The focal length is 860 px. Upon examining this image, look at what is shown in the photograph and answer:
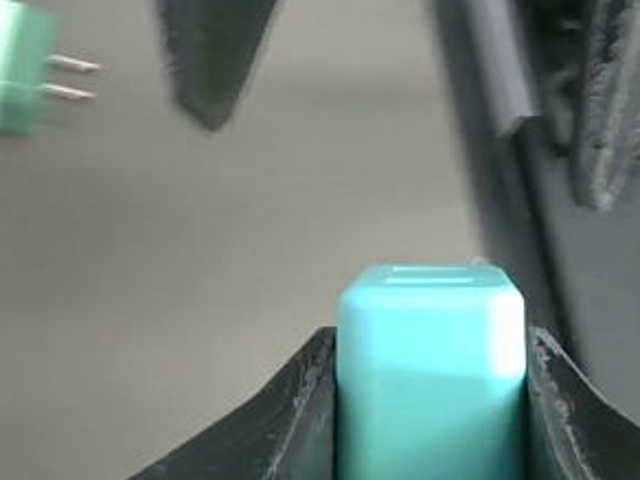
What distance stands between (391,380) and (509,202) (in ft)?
0.99

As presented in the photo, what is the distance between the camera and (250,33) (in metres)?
0.16

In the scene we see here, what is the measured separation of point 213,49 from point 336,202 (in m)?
0.21

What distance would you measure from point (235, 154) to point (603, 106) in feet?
0.83

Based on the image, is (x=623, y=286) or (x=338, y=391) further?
(x=623, y=286)

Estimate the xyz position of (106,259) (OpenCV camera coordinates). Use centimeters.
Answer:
(-7.5, 0.7, 31.6)

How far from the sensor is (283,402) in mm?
110

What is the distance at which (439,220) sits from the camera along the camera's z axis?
37.5 cm

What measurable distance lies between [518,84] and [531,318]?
0.12m

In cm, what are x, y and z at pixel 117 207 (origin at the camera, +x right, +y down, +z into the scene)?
(-7.3, -1.2, 32.5)

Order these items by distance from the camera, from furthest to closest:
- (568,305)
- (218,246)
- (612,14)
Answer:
1. (568,305)
2. (218,246)
3. (612,14)

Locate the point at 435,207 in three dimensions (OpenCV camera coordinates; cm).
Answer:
(5.1, -1.5, 37.7)

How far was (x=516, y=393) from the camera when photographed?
0.11 m

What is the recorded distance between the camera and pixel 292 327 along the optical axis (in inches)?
12.98

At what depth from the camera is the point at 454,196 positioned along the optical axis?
38.4 centimetres

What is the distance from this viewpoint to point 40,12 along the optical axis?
1.143ft

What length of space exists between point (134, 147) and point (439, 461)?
0.824ft

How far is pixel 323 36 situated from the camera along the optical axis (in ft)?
1.30

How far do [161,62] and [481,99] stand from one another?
0.509ft

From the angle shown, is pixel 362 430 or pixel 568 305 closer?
pixel 362 430

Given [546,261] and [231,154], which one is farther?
[546,261]

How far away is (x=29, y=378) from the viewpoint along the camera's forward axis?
291mm

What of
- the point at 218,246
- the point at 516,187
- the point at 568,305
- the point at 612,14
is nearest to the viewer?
the point at 612,14
